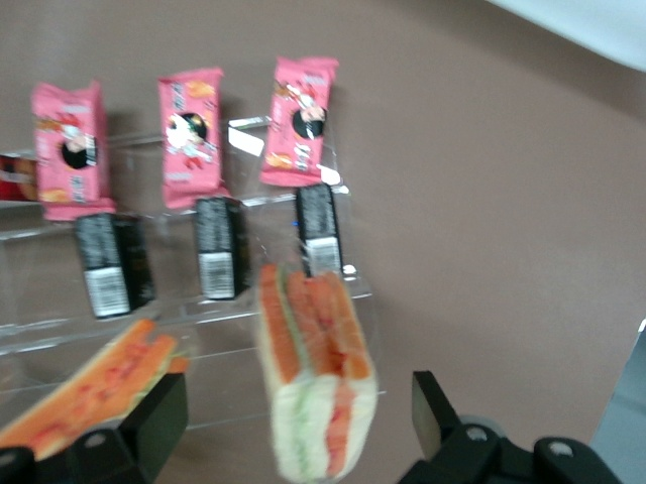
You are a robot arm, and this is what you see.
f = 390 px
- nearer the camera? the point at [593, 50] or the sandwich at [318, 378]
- The sandwich at [318, 378].
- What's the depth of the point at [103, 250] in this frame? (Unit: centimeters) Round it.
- About 26 centimeters.
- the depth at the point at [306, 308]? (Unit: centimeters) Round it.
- About 21 centimeters.
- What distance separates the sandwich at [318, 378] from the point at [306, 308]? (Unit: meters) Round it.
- About 0.05 meters.
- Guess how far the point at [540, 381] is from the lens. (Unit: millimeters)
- About 444 millimeters.
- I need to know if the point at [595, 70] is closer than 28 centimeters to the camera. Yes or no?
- No.
